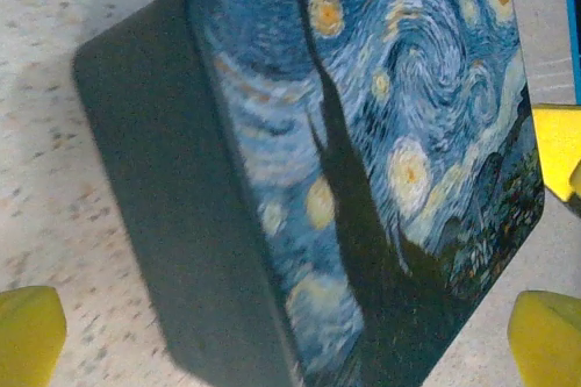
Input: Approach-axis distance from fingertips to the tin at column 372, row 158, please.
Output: ~41 millimeters
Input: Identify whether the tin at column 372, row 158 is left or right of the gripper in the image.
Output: Right
